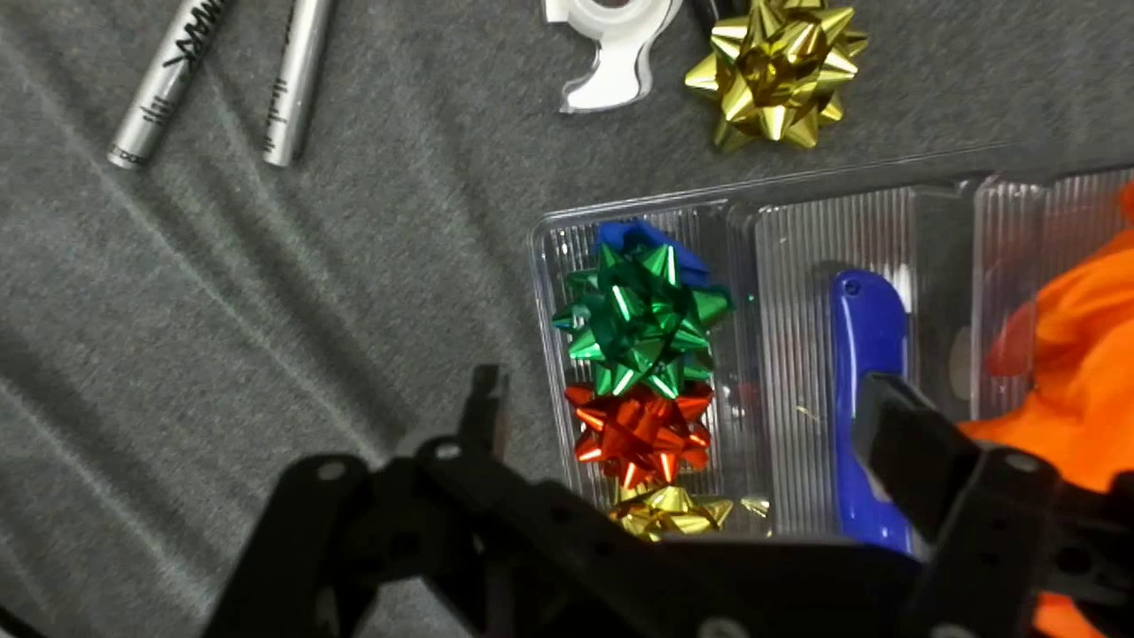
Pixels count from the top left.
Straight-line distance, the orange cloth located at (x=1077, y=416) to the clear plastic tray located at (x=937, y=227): 9.3 cm.
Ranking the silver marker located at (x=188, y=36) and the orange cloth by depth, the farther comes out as the silver marker.
